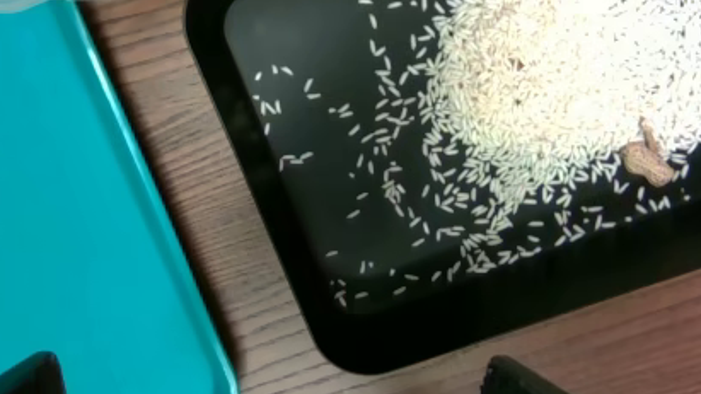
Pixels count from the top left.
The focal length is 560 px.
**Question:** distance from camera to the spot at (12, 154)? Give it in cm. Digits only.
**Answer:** 24.9

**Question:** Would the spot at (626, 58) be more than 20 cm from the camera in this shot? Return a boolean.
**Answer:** True

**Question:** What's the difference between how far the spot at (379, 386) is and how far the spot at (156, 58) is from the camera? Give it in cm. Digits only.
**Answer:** 5.0

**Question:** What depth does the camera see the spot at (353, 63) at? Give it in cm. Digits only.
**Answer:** 25.3

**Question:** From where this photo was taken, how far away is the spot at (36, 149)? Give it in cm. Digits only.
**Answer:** 24.9

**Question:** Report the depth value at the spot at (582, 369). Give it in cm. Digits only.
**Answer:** 30.3

